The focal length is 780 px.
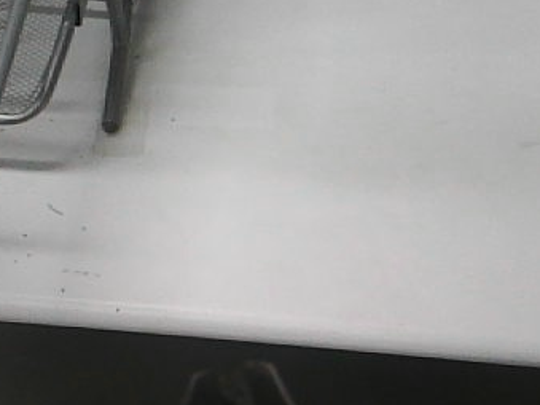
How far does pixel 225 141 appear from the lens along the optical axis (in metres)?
0.45

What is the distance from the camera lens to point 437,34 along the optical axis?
1.583 ft

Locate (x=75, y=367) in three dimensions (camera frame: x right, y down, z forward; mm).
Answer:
(-277, 235, 1097)

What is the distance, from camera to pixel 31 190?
17.14 inches

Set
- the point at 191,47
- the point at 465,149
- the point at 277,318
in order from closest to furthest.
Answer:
the point at 277,318
the point at 465,149
the point at 191,47

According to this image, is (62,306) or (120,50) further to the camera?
(120,50)

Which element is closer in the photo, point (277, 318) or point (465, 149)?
point (277, 318)

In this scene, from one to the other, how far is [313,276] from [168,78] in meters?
0.15

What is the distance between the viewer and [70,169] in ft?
1.45

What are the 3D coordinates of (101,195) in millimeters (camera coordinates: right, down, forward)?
(-95, -4, 434)

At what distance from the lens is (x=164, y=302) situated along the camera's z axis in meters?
0.40

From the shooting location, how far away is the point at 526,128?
1.471ft

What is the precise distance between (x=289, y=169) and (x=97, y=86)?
0.13 metres

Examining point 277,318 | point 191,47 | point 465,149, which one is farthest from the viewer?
point 191,47

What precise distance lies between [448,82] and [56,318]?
260 millimetres

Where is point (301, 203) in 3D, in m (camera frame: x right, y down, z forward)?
(0.017, 0.000, 0.428)

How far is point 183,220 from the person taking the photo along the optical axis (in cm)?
42.5

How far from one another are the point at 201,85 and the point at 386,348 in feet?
0.62

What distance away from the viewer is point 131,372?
3.572ft

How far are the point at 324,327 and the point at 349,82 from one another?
154mm

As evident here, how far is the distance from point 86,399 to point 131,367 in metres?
0.08

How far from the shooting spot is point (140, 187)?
1.428ft

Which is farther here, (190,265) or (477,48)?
(477,48)
